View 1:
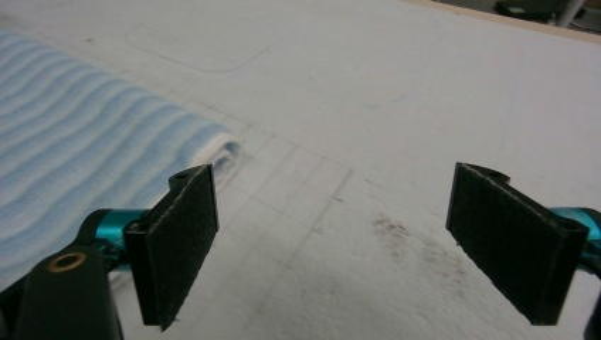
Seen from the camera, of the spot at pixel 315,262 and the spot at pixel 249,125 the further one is the spot at pixel 249,125.
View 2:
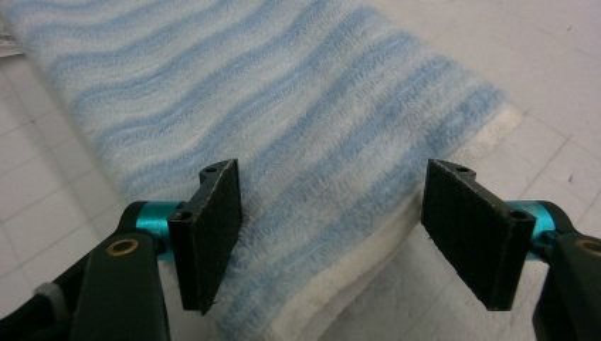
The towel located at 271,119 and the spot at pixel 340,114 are 2.9 cm apart.
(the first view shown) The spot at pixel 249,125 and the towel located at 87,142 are 10.9 cm apart.
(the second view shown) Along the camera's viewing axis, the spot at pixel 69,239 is 10.5 cm out.
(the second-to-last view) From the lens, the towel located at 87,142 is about 20.4 cm away.
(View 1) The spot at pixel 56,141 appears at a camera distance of 20.5 cm.
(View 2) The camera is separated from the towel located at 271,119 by 13.0 cm.
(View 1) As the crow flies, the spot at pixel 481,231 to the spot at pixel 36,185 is 22.8 cm.
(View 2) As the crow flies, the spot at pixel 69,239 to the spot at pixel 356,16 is 15.0 cm.
